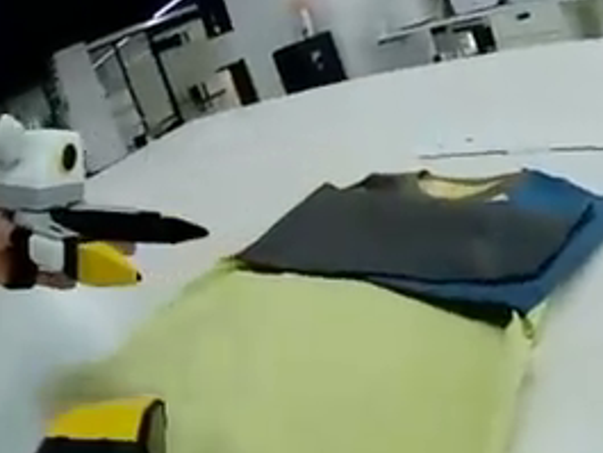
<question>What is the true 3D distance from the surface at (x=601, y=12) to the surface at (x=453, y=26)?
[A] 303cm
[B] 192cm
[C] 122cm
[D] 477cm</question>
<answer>C</answer>
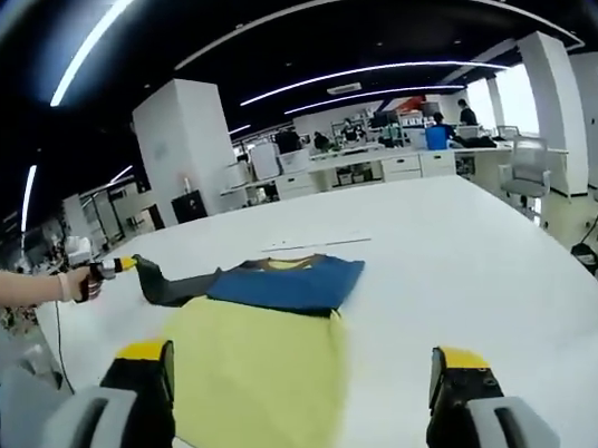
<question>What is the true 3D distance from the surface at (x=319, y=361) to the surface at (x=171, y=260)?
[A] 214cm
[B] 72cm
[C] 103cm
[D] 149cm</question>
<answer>B</answer>
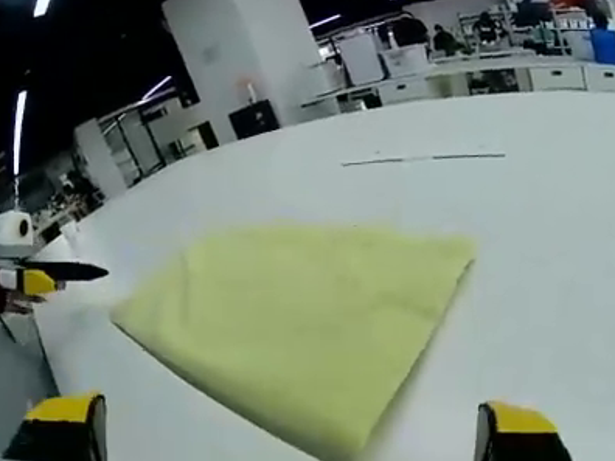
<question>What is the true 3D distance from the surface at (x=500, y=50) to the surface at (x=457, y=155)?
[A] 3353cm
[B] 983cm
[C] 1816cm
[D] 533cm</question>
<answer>D</answer>
